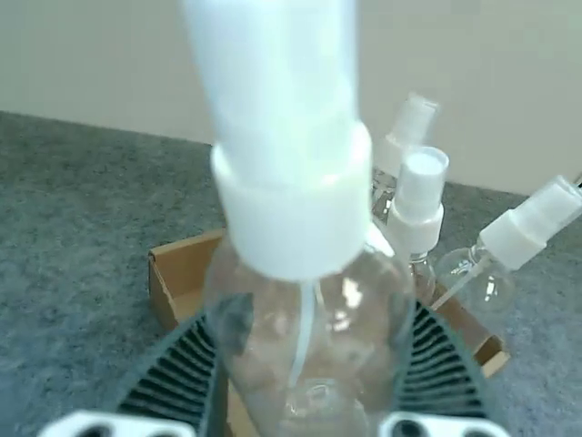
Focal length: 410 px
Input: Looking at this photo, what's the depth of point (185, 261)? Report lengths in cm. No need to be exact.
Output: From the viewpoint of this photo, point (185, 261) is 24 cm away.
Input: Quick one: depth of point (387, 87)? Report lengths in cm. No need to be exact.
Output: The camera is separated from point (387, 87) by 37 cm.
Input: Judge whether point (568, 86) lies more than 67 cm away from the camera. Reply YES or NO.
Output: NO
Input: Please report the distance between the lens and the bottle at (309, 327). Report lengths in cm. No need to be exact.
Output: The distance from the camera to the bottle at (309, 327) is 8 cm.
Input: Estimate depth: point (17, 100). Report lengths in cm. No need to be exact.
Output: The distance from the camera to point (17, 100) is 37 cm.
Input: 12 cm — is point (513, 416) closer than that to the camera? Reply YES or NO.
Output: NO
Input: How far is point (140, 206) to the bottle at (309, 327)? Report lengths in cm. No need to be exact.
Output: The actual distance between point (140, 206) and the bottle at (309, 327) is close to 27 cm.
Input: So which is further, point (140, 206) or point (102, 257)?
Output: Between point (102, 257) and point (140, 206), the one that lies farther from the camera is point (140, 206).
